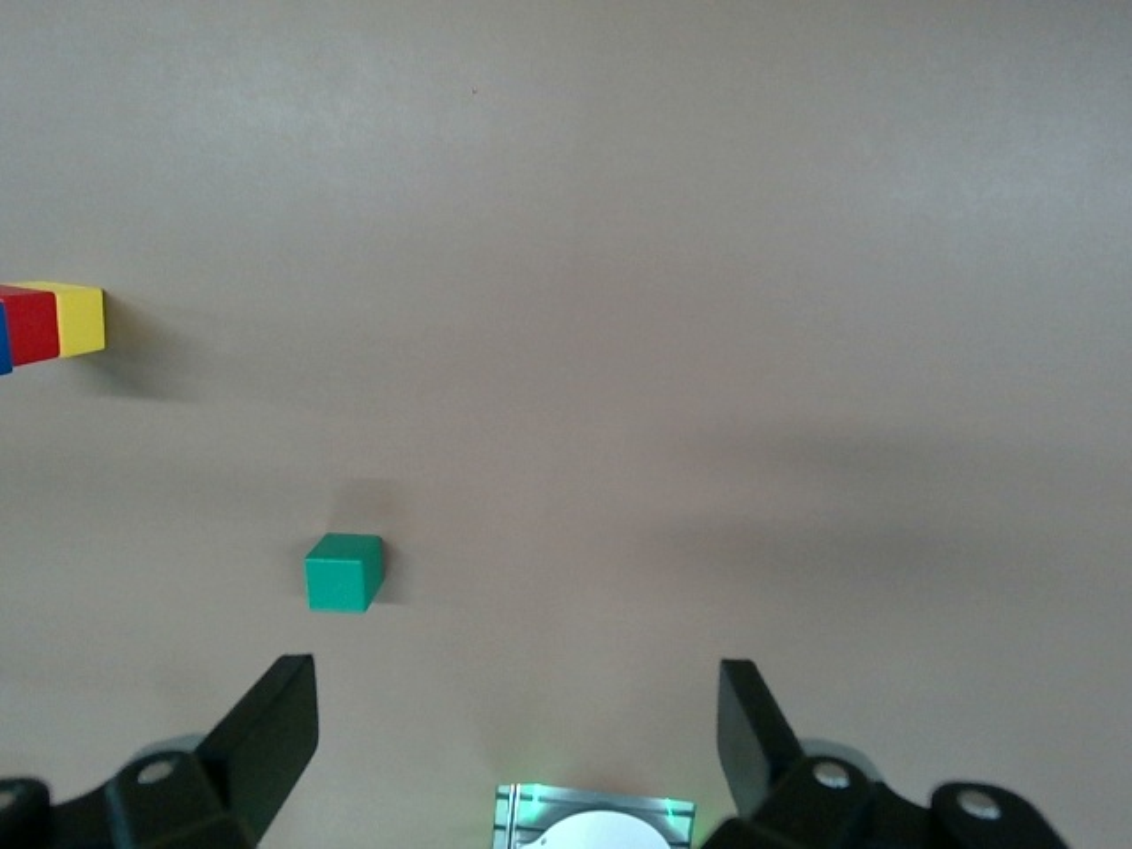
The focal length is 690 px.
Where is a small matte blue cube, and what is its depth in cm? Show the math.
Position in the image: (344, 565)
Opposite edges: (306, 573), (382, 573)
Apparent size = 382 - 306 = 76 px
Real size ≈ 6.4 cm
Distance from the camera = focal length × real size / apparent size = 690 × 6.4 / 76 = 58.1 cm
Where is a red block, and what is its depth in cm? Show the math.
Position in the image: (32, 326)
Opposite edges: (26, 291), (40, 360)
Apparent size = √((40 - 26)² + (360 - 291)²) = 70 px
Real size ≈ 5.0 cm
Distance from the camera = focal length × real size / apparent size = 690 × 5.0 / 70 = 49.3 cm
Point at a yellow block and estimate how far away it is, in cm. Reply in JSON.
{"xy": [80, 313], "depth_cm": 52.9}
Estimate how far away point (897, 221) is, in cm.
52.4
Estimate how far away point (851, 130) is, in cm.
50.7
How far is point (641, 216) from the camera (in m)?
0.527
